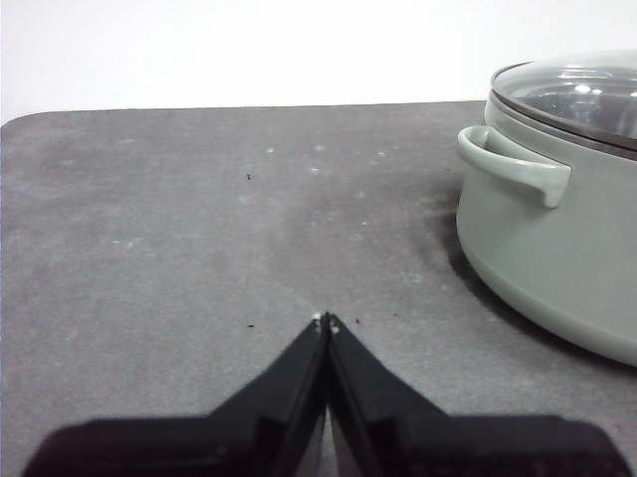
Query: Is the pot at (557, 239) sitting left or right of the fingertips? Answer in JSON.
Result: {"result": "right"}
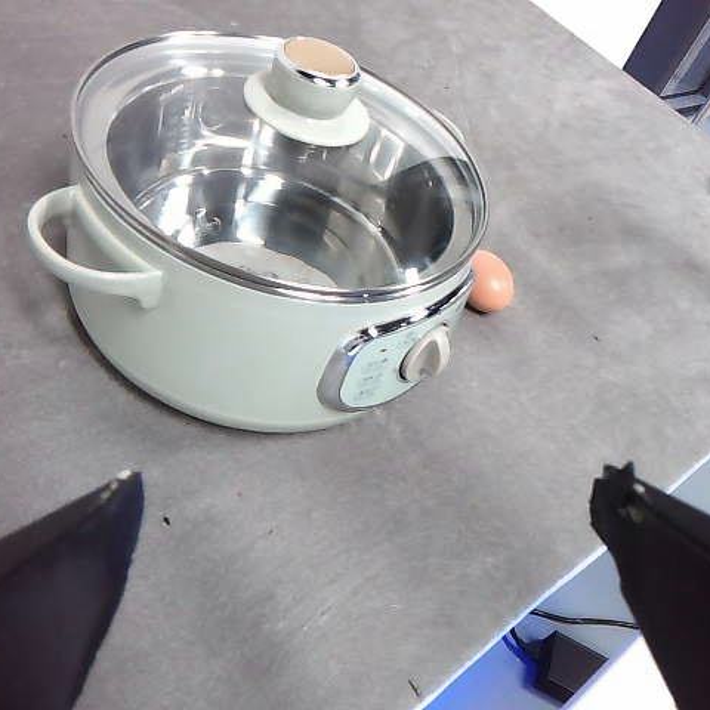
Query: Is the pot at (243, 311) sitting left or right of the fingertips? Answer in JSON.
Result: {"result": "left"}
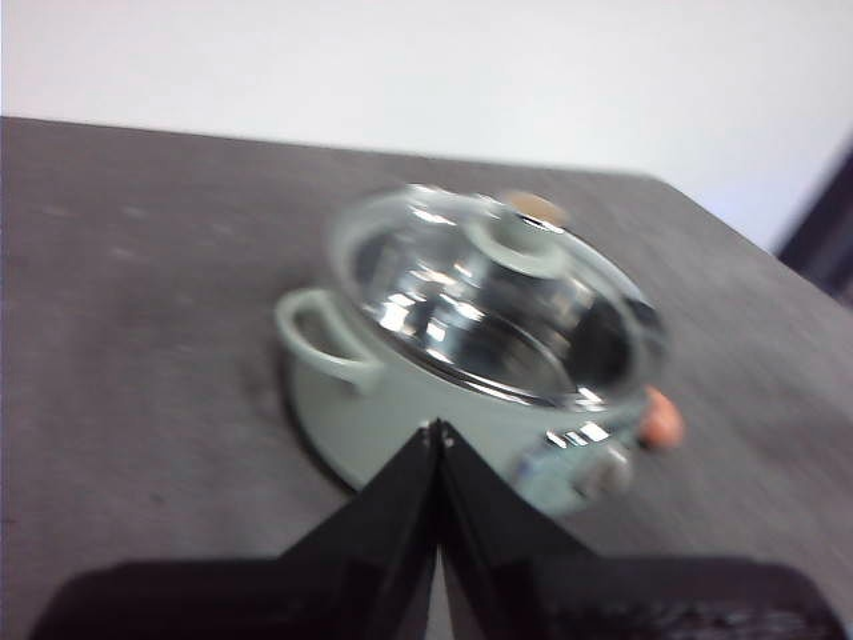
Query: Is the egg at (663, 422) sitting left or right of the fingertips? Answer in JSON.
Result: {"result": "right"}
